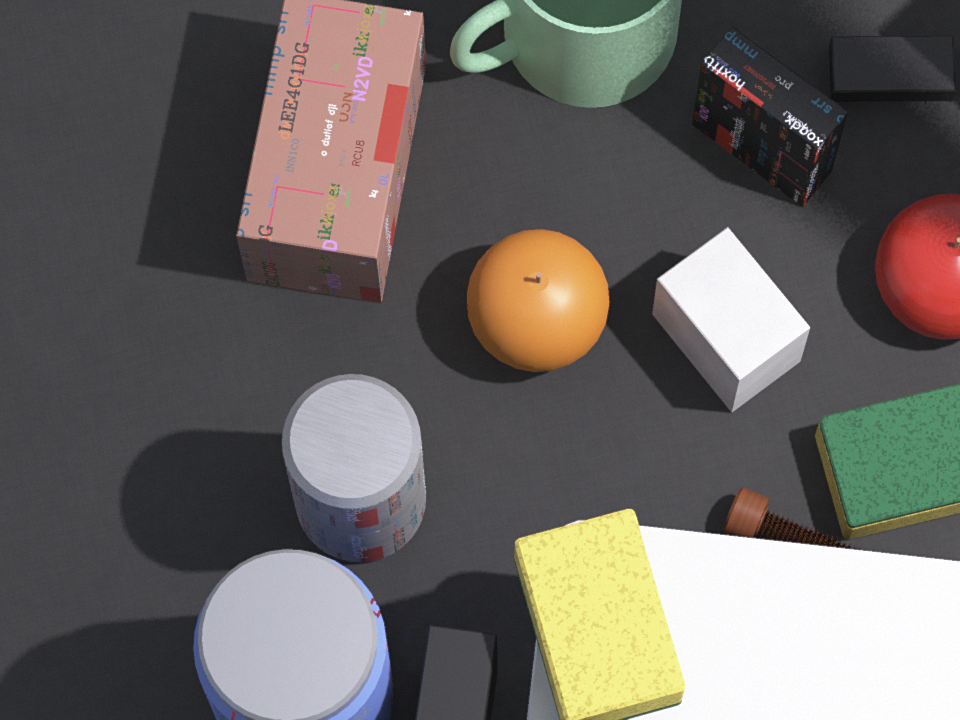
### Depth estimate for the box at (x=332, y=147), please.
About 1.78 m

### What's the camera's distance to the jar at (x=293, y=643)?
About 1.64 m

### How far off is the mug at (x=575, y=50) from whoever took this picture?
About 1.79 m

### Compute the depth of the sponge at (x=599, y=619) in camera coordinates.
About 1.65 m

### Is the spot at pixel (x=400, y=70) in excess of 2.3 m from the lens? Return a boolean.
False

